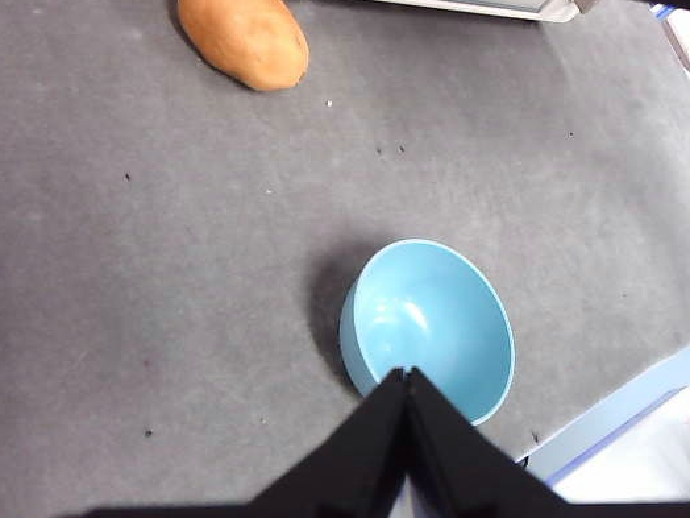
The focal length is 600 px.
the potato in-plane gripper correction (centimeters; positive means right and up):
[-10.9, 8.5]
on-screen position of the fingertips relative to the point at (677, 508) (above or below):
above
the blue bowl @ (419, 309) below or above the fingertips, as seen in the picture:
above
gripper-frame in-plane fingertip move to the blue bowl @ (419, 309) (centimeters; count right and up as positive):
[0.9, -10.2]
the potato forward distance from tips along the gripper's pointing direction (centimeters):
30.7
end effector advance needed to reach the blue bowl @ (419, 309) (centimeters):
27.5
